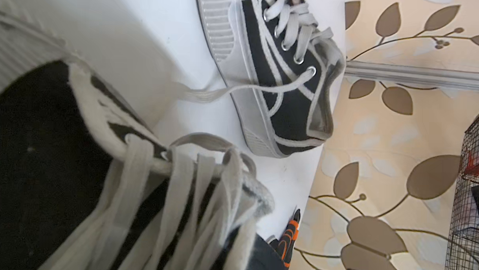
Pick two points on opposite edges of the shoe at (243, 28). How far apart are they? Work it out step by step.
Real size ≈ 8.6 cm
Edges: (207, 42), (306, 4)
Apparent size = √((306 - 207)² + (42 - 4)²) = 106 px
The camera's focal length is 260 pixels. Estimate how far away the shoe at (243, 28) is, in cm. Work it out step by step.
Distance = focal length × real size / apparent size = 260 × 8.6 / 106 = 21.1 cm
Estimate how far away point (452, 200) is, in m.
0.628
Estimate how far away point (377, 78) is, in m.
0.800
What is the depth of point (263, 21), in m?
0.188
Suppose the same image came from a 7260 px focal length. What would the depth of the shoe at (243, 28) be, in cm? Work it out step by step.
Distance = focal length × real size / apparent size = 7260 × 8.6 / 106 = 589.0 cm
